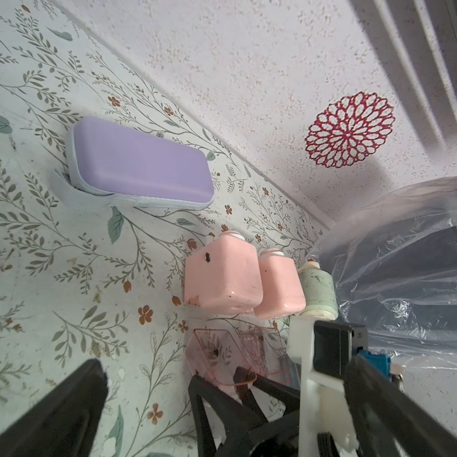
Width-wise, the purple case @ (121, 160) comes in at 7.2 cm.
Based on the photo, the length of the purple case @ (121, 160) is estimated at 15.9 cm.
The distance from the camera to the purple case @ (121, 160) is 24.1 cm.
